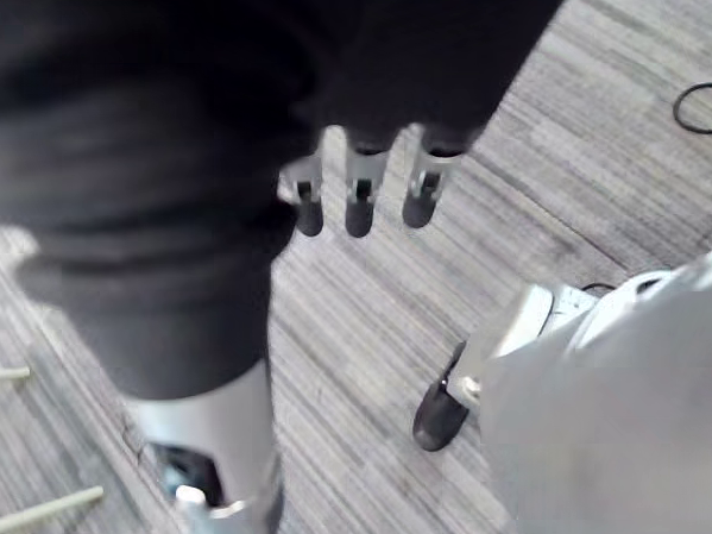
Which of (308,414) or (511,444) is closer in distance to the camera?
(511,444)

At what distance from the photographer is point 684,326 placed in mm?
95

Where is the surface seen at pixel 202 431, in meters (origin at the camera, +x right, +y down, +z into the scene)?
(-0.029, 0.031, 0.065)

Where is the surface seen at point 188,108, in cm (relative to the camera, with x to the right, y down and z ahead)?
(-1.9, -1.8, 4.2)

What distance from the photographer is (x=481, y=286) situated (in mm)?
562

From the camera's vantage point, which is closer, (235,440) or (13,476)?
(235,440)

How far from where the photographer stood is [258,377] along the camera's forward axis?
0.071 metres

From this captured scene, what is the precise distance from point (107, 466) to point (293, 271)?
1.825ft

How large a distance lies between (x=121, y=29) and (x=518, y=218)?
600 millimetres

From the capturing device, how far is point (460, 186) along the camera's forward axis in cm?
60.0

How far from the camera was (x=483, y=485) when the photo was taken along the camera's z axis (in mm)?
511

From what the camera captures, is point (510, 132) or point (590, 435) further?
point (510, 132)

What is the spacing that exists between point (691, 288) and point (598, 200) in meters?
0.526

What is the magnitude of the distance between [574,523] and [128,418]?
32.22 inches

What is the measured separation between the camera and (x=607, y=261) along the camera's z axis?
0.522 metres

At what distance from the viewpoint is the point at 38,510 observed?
0.710 metres

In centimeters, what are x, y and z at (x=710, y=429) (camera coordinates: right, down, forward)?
(8.7, 4.0, 8.3)

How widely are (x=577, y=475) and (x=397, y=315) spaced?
471 millimetres

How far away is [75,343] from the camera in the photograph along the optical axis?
770 millimetres

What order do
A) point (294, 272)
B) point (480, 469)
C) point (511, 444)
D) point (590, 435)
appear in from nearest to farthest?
point (590, 435) < point (511, 444) < point (480, 469) < point (294, 272)

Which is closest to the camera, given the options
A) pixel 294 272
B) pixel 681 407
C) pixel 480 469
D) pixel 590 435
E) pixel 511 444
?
pixel 681 407

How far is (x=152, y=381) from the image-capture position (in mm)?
60

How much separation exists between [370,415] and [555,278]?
35.8 cm
